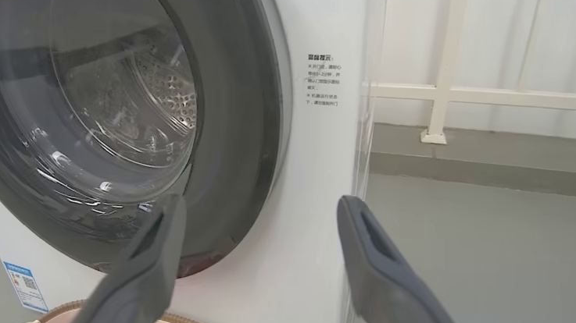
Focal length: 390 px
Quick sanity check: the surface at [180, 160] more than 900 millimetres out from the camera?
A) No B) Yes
A) No
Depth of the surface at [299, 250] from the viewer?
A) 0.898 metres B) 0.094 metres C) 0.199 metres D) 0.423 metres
D) 0.423 metres
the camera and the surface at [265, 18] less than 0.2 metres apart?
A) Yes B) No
B) No
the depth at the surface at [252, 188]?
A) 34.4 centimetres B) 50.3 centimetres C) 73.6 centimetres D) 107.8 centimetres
A) 34.4 centimetres
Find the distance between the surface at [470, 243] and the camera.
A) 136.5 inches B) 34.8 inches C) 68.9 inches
B) 34.8 inches
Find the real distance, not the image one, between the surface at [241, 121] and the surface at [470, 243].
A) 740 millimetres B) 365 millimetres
A) 740 millimetres
